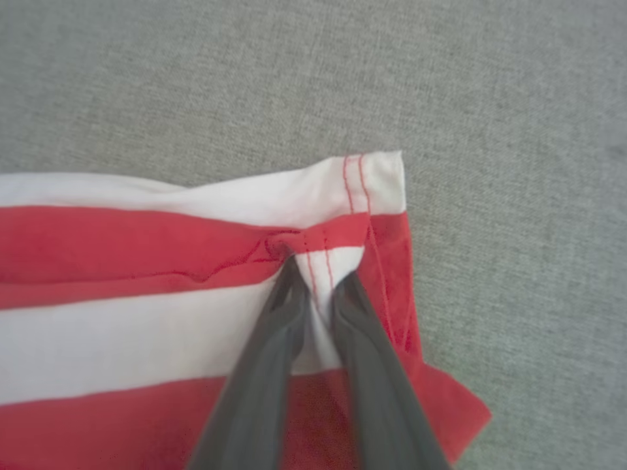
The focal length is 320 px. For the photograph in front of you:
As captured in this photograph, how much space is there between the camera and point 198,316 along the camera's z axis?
93 millimetres

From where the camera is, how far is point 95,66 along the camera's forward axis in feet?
0.357

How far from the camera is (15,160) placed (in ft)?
0.342

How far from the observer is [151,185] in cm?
10.2

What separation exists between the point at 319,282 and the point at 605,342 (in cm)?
9.6

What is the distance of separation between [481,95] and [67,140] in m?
0.142

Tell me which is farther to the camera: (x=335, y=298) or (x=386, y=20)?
(x=386, y=20)

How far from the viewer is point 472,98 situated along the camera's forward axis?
0.111 metres

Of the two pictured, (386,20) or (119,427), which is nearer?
(119,427)

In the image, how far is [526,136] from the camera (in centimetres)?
11.0

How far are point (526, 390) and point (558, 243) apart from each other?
48mm

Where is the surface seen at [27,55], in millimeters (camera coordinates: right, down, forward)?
(-102, -64, 109)

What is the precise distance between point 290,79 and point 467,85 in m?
0.061

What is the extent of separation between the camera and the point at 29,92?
0.351 ft

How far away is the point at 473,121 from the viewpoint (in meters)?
0.110

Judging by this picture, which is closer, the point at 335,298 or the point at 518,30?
the point at 335,298

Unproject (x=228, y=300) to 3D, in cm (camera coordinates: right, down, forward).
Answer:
(-2.5, 1.9, 9.4)

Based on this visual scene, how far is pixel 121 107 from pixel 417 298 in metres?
0.117

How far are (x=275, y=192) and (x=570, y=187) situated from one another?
98 mm

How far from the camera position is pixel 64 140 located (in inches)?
4.15

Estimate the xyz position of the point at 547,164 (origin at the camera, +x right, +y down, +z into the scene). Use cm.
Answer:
(7.9, -2.4, 10.9)
